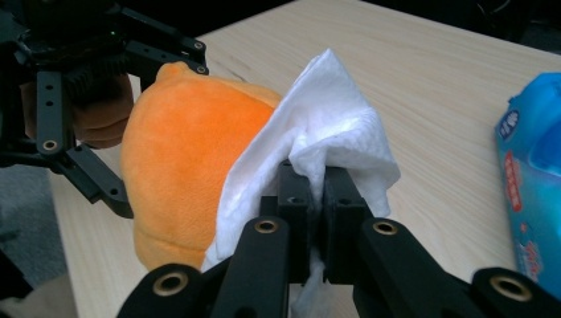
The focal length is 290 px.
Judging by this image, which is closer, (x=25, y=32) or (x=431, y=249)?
(x=25, y=32)

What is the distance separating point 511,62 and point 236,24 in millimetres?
454

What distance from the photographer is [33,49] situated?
0.485ft

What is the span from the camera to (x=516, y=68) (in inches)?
14.49

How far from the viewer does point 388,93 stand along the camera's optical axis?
360 millimetres

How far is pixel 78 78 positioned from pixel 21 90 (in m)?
0.026

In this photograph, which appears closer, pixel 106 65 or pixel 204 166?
pixel 204 166

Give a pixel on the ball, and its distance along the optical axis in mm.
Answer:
(179,172), 114 mm

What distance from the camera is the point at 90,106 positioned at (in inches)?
7.33

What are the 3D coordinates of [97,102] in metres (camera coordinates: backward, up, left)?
(-0.189, 0.037, 0.121)

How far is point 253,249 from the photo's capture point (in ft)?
0.201

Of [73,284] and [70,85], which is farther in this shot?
[73,284]

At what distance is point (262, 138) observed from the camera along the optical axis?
0.316 ft

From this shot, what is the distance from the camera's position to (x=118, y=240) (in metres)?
0.251

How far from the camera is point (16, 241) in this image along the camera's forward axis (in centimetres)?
108.9

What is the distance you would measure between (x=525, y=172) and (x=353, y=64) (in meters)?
0.265

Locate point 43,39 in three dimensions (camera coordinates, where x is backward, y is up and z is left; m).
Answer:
(-0.154, 0.065, 0.128)

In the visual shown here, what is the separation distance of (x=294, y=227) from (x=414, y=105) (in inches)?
12.44
